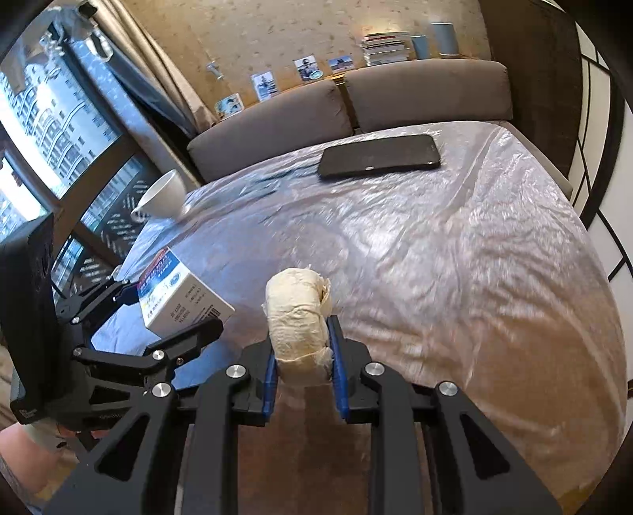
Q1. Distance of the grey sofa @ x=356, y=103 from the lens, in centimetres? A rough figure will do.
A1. 98 centimetres or so.

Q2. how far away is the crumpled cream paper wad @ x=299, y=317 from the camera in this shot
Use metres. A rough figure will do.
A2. About 0.10 metres from the camera.

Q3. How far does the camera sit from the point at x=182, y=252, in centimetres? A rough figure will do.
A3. Approximately 32 centimetres.

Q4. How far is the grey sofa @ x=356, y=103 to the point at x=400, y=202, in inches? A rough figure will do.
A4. Approximately 42 inches.

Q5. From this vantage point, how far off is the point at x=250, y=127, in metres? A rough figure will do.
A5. That's 1.09 metres.

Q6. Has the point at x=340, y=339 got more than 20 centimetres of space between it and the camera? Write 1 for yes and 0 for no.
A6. 0

